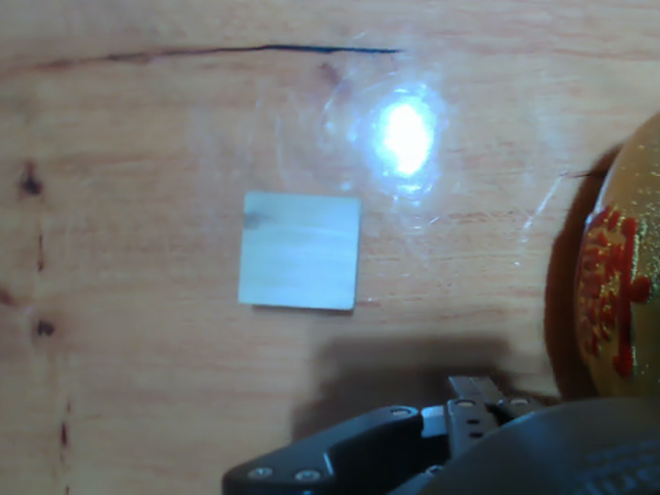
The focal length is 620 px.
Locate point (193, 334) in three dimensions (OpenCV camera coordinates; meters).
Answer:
(-0.069, 0.044, 0.320)

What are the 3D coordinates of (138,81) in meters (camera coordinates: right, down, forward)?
(-0.096, -0.083, 0.320)

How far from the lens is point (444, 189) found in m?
0.31

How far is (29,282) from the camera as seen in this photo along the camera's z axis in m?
0.33

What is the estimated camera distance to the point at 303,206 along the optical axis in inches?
10.50

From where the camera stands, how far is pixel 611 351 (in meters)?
0.23

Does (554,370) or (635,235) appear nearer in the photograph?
(635,235)

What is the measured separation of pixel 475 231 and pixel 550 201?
0.133 ft

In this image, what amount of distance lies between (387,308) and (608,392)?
0.11 m

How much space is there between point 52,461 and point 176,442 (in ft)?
0.21

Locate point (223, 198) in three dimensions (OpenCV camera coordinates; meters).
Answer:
(-0.054, -0.025, 0.318)

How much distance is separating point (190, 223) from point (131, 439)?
0.373ft

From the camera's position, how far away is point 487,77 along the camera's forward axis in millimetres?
308

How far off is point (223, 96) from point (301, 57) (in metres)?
0.04

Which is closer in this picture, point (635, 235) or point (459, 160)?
point (635, 235)

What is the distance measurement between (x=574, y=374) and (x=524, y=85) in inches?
5.79

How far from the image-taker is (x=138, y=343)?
0.32 m

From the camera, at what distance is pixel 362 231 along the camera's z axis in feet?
1.03

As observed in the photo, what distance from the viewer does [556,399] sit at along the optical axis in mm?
308

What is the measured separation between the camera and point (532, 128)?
1.008 feet
